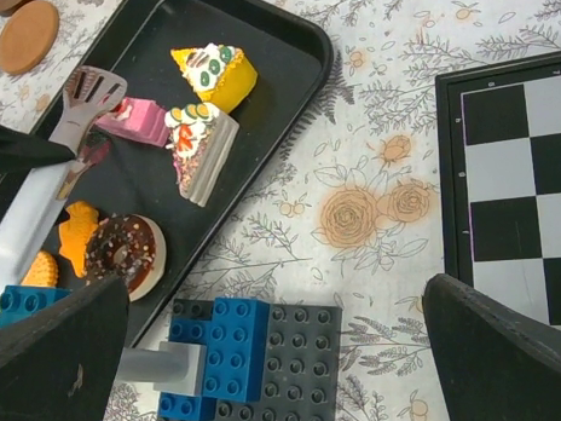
- To land on the small pink cake, should the donut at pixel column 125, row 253 move up or down on screen?
- Up.
- Moving right, would the orange cookie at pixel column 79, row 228 be retreating from the gripper?
- No.
- If the goal is clearance from the small pink cake, is the correct sideways move for the gripper right or left?
- Right.
- Would moving the donut left or right bring it to the horizontal centre of the image?
- Right.
- To get to the orange cookie, what vertical direction in the photo does the small pink cake need to move in?
- Down.
